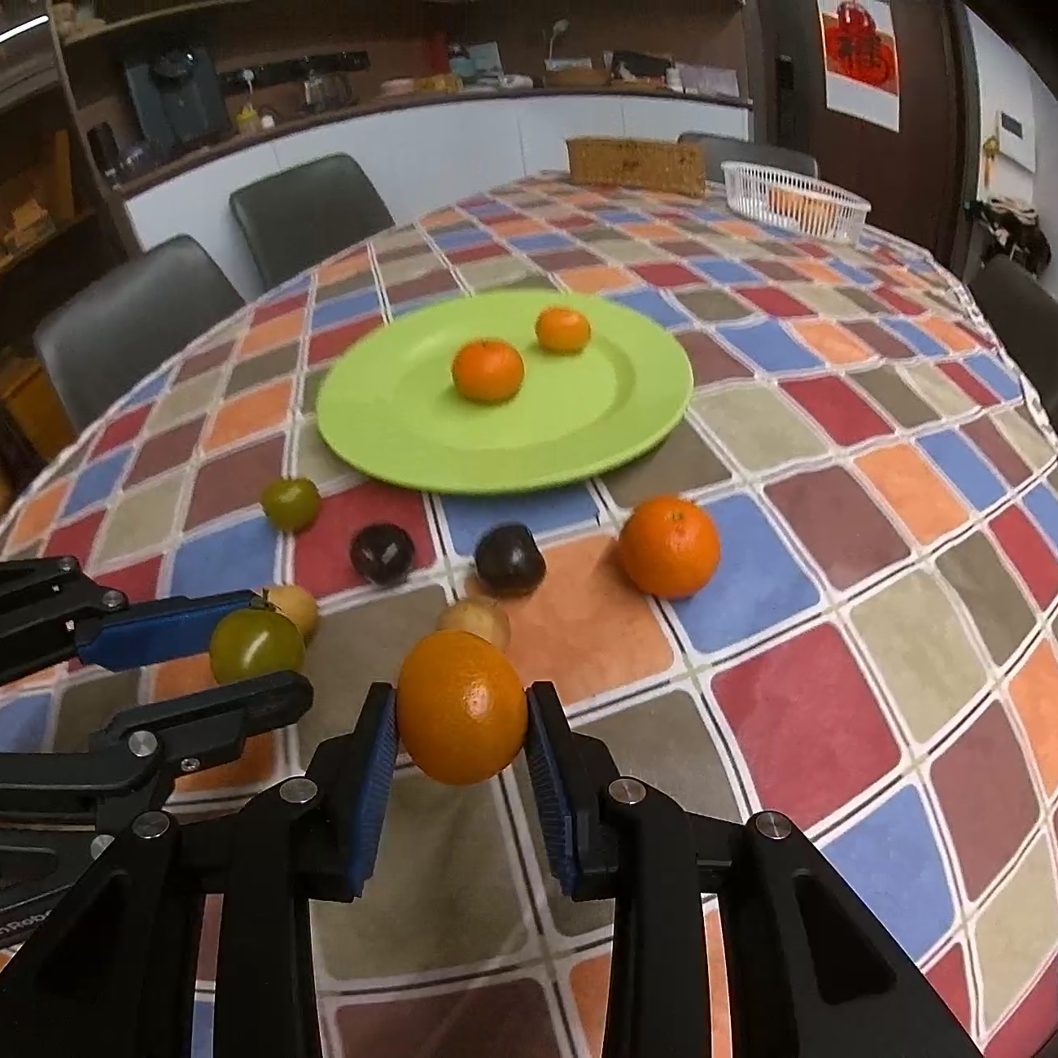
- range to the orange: 4 in
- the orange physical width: 1 in
